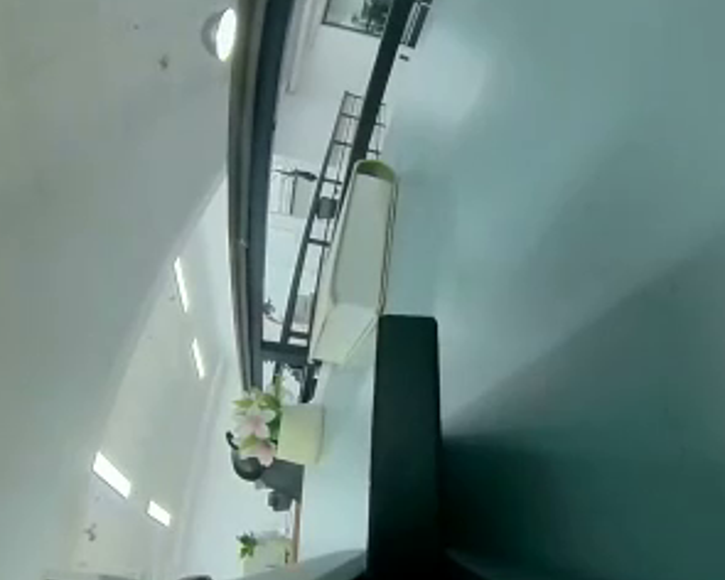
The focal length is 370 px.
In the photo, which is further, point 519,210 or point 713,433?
point 519,210

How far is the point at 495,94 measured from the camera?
169 mm

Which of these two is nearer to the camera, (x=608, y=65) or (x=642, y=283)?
(x=642, y=283)

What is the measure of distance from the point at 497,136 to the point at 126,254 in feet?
10.97

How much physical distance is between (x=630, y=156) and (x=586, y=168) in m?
0.02

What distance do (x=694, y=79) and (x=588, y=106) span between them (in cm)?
3.8

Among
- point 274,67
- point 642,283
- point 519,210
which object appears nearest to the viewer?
point 642,283

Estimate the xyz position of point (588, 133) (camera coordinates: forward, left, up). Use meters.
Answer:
(0.091, -0.060, 0.046)

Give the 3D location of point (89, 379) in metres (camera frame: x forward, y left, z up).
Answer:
(2.244, 1.887, -0.527)

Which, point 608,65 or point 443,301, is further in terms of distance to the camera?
point 443,301

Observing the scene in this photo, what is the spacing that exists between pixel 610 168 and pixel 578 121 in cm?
2.6

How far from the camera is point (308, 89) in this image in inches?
228.39

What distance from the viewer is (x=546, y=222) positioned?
4.15 inches

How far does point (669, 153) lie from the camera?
0.06 meters

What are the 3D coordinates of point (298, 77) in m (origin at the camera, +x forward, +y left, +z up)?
(5.740, 1.044, 3.375)

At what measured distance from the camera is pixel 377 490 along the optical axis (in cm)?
8.2

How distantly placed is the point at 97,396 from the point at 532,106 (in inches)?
115.12

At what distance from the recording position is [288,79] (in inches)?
226.19

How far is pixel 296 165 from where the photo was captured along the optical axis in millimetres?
5154

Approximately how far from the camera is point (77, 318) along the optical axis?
235.1cm

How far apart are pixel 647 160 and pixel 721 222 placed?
0.085 ft

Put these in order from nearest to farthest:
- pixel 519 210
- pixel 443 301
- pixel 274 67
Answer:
1. pixel 519 210
2. pixel 443 301
3. pixel 274 67

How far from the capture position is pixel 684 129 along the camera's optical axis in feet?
0.19
